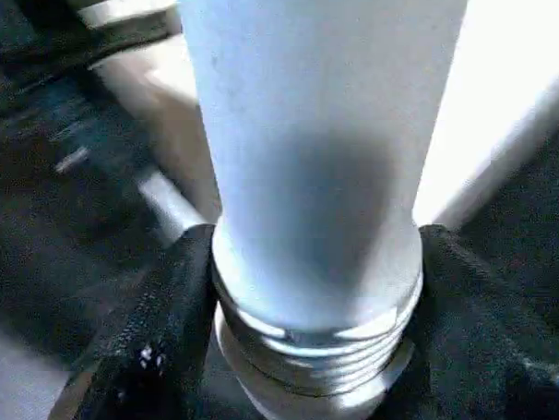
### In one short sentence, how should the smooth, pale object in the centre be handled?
It should be held firmly and evenly from both sides so that it does not slip.

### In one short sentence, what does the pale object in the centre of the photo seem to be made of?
It seems to be made of smooth, hard plastic.

### Tell which is farther away: pixel (37, 310) or pixel (307, 324).
Pixel (37, 310)

### distance camera pixel (290, 337)
Around 2.9 inches

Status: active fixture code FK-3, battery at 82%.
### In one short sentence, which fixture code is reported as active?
The active fixture code is FK-3.

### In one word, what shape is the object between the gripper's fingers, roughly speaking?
Cylinder

### Is it pixel (308, 309) or pixel (85, 235) that's closer to the camera?
Pixel (308, 309)

### Of the upright white tapered plastic leg near (312, 173) and pixel (57, 260), which one is farther from the camera?
Pixel (57, 260)

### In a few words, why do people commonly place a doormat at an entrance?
To wipe dirt off shoes

